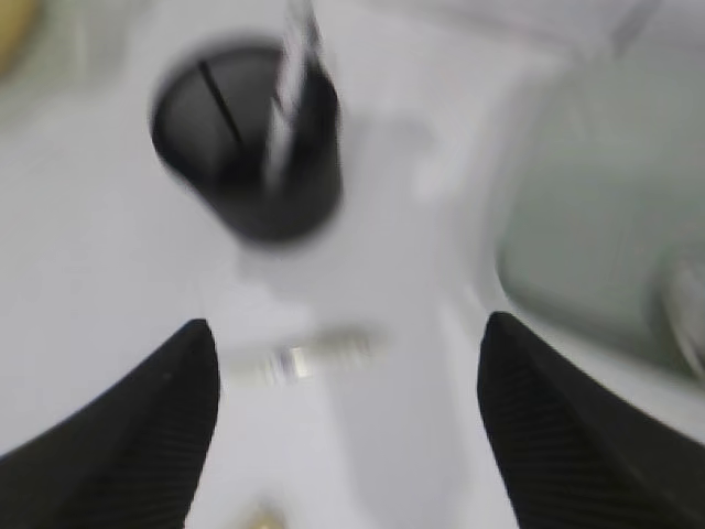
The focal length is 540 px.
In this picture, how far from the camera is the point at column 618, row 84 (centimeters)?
34.0 cm
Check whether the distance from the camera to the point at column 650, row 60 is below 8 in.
no
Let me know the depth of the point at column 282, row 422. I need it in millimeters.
299 mm
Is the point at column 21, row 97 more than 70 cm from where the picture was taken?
no
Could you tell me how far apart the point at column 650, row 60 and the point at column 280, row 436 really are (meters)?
0.320 m
